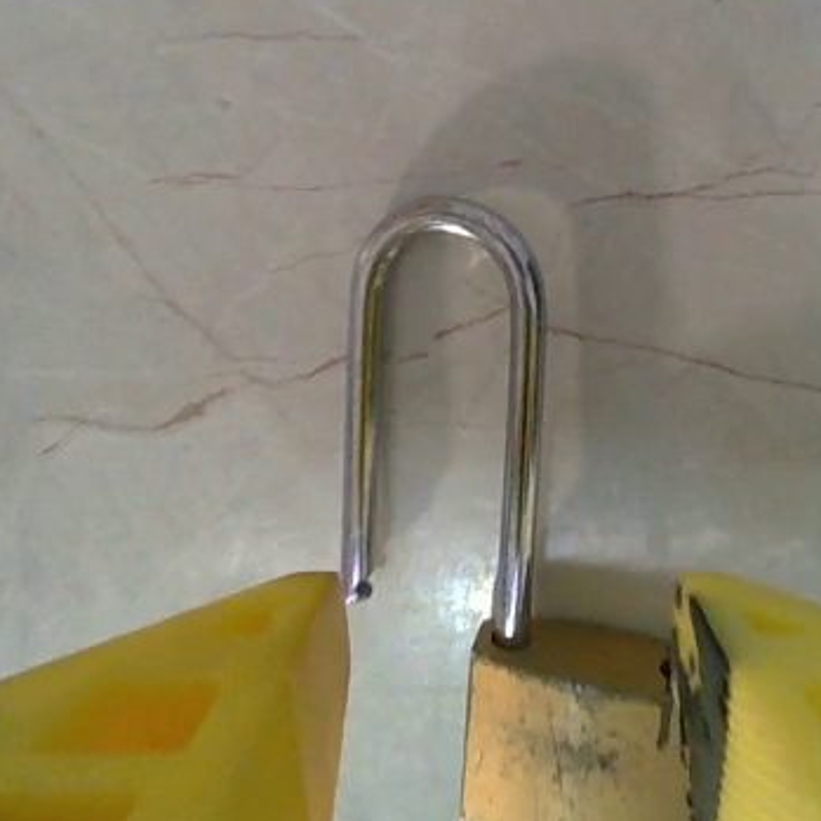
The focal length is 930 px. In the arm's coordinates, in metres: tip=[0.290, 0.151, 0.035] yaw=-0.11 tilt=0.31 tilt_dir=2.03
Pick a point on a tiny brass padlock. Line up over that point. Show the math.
Tiny brass padlock: pixel (563, 742)
Going straight down, the gripper lands at: (539, 513)
Offset right in the image ≈ 0.005 m
Offset up in the image ≈ -0.023 m
Image right, in the arm's axes = (cos(yaw), sin(yaw)) = (cos(-0.11), sin(-0.11)) = (0.994, -0.110)
Image up, in the arm's axes = (-sin(yaw), cos(yaw)) = (0.110, 0.994)
Move = offset right * image right + offset up * image up = 0.005 * (0.994, -0.110) + (-0.023) * (0.110, 0.994) = (0.002, -0.023) m
Goal = tip + move = (0.290, 0.151) + (0.002, -0.023) = (0.292, 0.128) m
Length of the move = sqrt(0.002^2 + (-0.023)^2) = 0.023 m
Lined up to begin with (within 0.02 m)? 0.023 >= 0.02, so no
